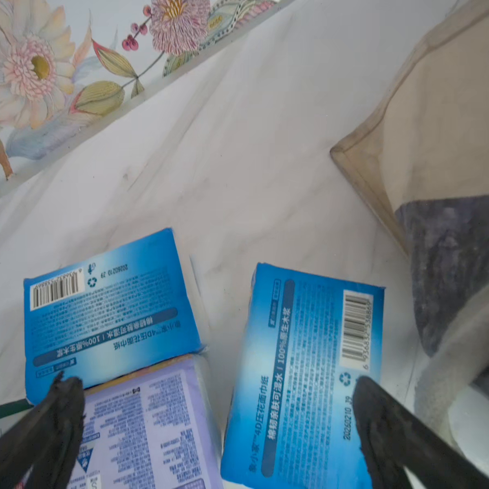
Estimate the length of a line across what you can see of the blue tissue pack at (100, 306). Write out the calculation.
True span ≈ 8.7 cm
Edges: (85, 260), (123, 374)
Apparent span = √((123 - 85)² + (374 - 260)²) = 120 px
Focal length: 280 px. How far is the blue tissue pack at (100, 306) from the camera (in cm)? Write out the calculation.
Distance = focal length · true span / apparent span = 280 · 8.7 / 120 = 20.3 cm
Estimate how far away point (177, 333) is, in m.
0.196
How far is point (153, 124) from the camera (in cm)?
34.2
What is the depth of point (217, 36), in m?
0.396
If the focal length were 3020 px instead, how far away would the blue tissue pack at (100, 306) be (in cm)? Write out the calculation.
Distance = focal length · true span / apparent span = 3020 · 8.7 / 120 = 218.9 cm
